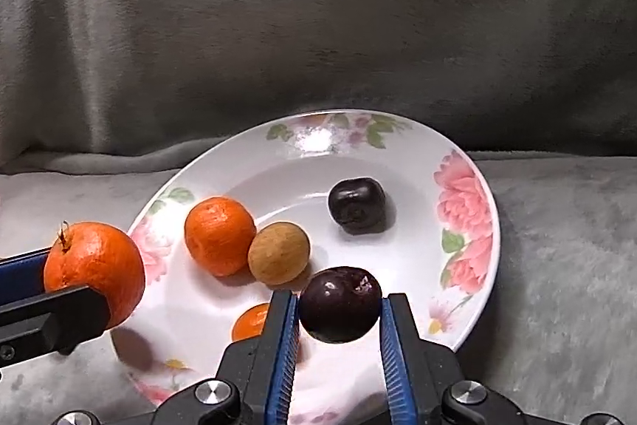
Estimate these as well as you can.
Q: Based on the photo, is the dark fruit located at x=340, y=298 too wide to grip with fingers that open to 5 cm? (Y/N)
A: N.
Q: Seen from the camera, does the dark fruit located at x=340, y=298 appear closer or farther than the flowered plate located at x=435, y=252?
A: closer
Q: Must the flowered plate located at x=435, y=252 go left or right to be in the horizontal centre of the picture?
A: left
